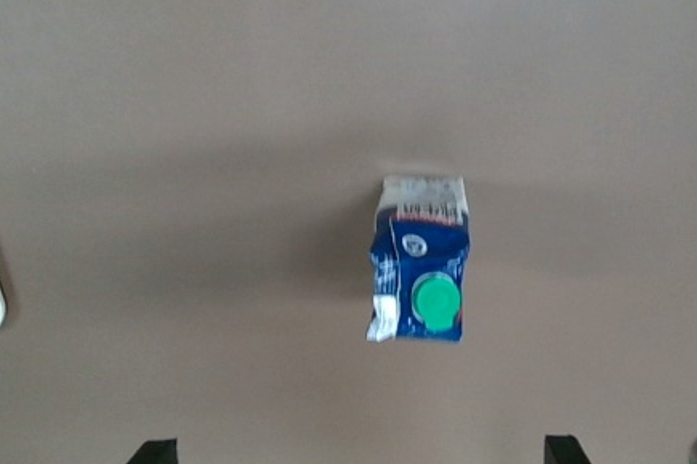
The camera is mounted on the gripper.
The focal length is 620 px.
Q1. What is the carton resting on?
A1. A plain greyish-beige surface

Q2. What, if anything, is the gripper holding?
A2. The gripper isn't holding anything.

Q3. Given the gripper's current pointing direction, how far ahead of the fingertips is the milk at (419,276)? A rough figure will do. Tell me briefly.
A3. 0.25 m from the fingertips.

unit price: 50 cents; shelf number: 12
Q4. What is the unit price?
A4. The unit price is 50 cents.

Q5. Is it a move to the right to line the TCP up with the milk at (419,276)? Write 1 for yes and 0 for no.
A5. 1

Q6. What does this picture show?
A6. A small blue and white carton with a green cap sits on a plain greyish-beige surface, with two dark gripper tips at the bottom edge.

